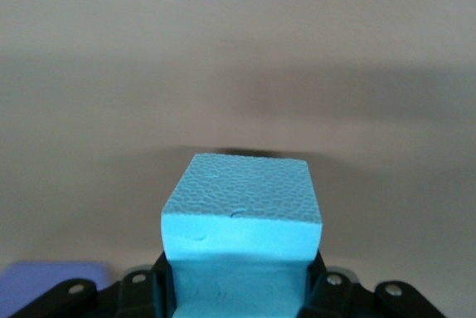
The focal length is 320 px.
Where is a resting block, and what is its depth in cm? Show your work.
Location: (242, 224)
Opposite edges: (162, 242), (318, 242)
Size in pixels = 318 - 162 = 156 px
True size ~ 5.8 cm
Distance = focal length * true size / size in pixels = 320 * 5.8 / 156 = 11.9 cm
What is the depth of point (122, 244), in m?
0.22
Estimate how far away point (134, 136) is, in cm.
19.7
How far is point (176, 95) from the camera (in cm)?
18.9
